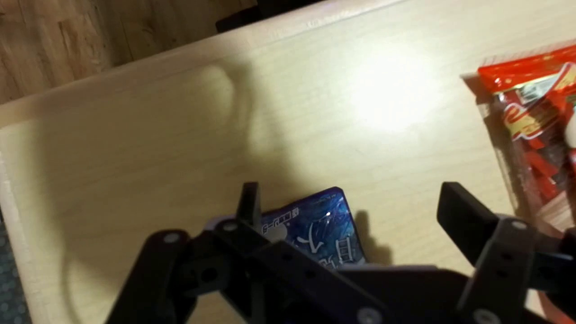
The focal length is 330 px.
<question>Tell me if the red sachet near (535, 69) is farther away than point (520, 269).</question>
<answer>yep</answer>
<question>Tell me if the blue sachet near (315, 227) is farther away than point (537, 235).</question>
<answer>yep</answer>
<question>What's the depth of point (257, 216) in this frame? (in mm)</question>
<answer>Roughly 134 millimeters.</answer>
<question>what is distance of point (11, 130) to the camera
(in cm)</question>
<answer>Estimated at 27.5 centimeters.</answer>
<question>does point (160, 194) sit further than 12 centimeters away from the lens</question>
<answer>yep</answer>
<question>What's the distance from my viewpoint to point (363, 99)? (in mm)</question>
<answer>264 millimeters.</answer>
